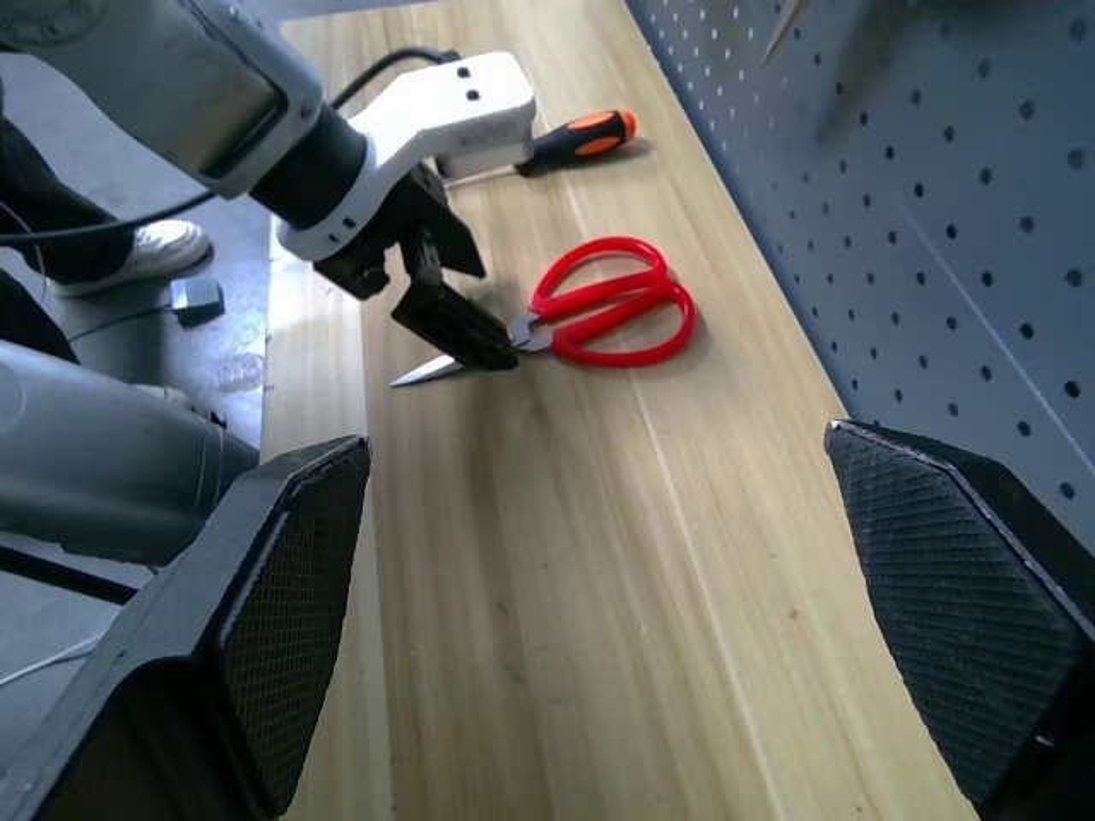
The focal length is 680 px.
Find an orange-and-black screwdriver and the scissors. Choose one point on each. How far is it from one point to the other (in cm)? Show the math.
Orange-and-black screwdriver: pixel (587, 137), depth ≈ 44.2 cm
Scissors: pixel (633, 295), depth ≈ 38.2 cm
Offset in the image plane ≈ 11.6 cm
Depth offset = 44.2 - 38.2 = 6.0 cm
Distance = √(offset in the image plane² + depth offset²) = √(11.6² + 6.0²) = 13.1 cm
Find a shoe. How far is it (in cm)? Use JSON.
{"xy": [168, 247], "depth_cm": 128.2}
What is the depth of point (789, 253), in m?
0.379
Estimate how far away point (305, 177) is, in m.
0.271
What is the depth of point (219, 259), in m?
1.340
